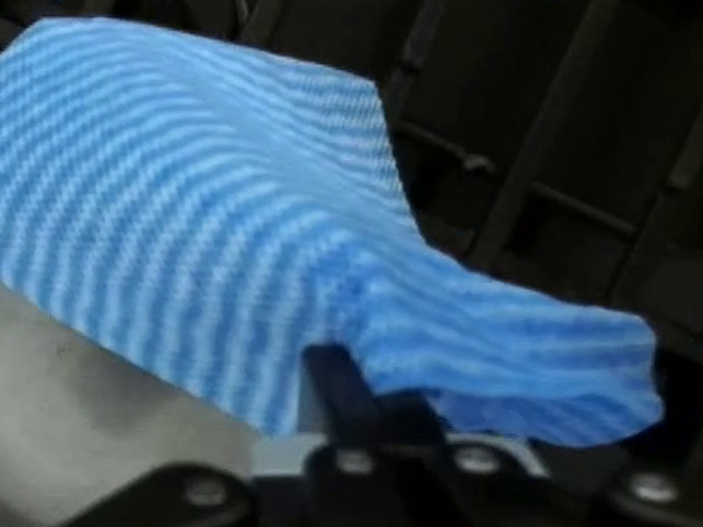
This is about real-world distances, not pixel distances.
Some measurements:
Straight-line distance, the point at 396,421 to the point at 430,230: 241 mm.
Straight-line distance, the point at 226,160 to the point at 138,267: 25 mm.
Straight-line distance, the point at 281,245 to the point at 527,5: 255 mm.
